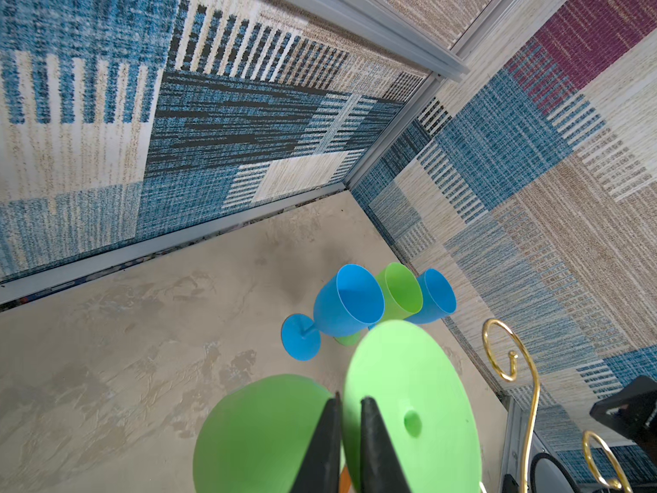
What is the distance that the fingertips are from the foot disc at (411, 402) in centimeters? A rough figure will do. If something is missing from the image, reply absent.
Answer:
4 cm
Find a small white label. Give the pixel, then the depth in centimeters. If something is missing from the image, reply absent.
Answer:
absent
